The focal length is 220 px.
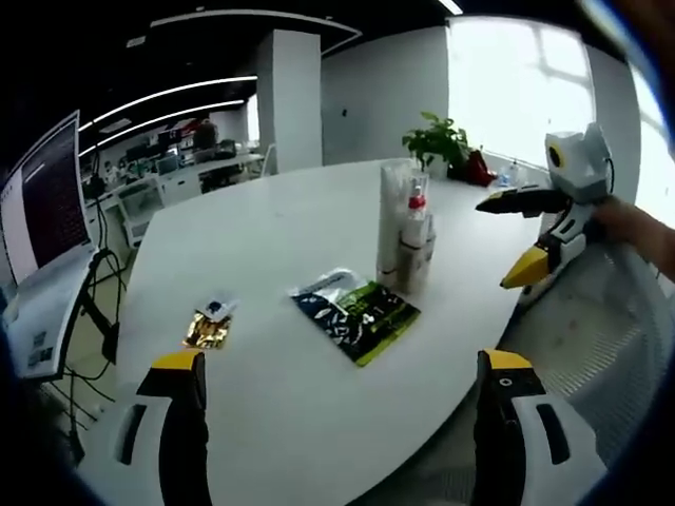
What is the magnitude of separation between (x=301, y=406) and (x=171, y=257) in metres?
0.462

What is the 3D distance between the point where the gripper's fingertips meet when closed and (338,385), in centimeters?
11.8

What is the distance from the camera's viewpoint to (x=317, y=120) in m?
2.731

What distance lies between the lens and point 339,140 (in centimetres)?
335.0

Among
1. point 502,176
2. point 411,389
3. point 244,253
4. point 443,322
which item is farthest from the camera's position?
point 502,176

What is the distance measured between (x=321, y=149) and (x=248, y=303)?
10.162 ft

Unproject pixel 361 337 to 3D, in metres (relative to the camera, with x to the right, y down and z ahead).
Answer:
(0.023, 0.103, 0.255)

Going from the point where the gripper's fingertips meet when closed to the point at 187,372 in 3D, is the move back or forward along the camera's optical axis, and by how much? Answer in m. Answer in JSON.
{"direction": "back", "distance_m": 0.055}

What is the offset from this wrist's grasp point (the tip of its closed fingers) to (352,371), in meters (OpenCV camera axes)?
(0.014, 0.078, 0.093)

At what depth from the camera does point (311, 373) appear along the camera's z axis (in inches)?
8.46

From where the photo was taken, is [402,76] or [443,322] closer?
[443,322]

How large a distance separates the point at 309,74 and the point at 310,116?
2.132 feet

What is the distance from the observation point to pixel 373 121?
275.9 cm

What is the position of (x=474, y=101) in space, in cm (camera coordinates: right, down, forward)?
(144.1, -165.0, 170.5)

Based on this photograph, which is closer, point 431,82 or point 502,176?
point 502,176

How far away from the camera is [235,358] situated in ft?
0.736

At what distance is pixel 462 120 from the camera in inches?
75.37

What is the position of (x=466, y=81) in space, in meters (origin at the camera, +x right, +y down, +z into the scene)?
(1.381, -1.898, 1.635)

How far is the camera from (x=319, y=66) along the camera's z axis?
90.62 inches

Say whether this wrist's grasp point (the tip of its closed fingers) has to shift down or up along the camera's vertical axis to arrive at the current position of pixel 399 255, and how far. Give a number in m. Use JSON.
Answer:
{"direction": "up", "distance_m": 0.046}

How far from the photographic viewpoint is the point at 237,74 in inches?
125.48

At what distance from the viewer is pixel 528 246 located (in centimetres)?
44.0

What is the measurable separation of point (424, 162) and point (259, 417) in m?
1.183

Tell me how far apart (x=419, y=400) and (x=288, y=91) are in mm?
3151

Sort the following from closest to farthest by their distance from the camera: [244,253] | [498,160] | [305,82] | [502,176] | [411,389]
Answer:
[411,389] → [244,253] → [502,176] → [498,160] → [305,82]

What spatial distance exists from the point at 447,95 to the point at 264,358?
285.7 centimetres

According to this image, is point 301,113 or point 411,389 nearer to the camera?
point 411,389
